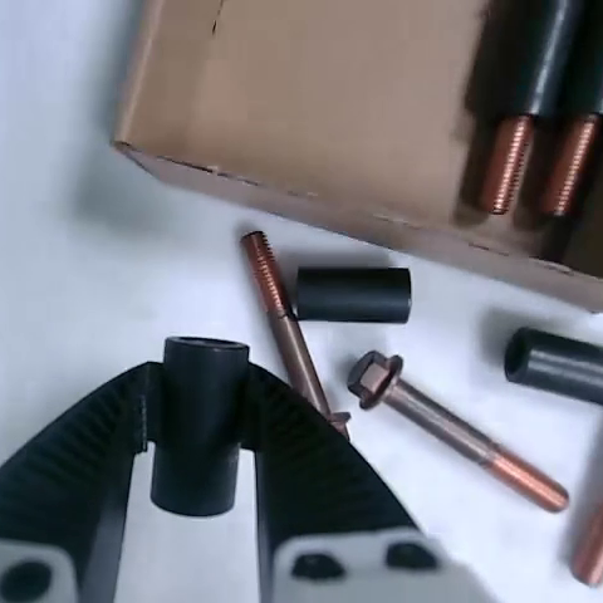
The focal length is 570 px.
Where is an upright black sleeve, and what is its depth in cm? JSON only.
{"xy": [197, 434], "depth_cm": 12.8}
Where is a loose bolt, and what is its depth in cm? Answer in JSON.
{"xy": [285, 324], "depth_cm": 18.7}
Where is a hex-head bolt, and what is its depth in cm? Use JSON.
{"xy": [459, 434], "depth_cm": 17.7}
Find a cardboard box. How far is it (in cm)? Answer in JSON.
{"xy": [333, 113], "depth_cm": 19.0}
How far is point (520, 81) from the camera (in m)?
0.167
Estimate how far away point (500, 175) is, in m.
0.172
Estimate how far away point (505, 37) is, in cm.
17.9
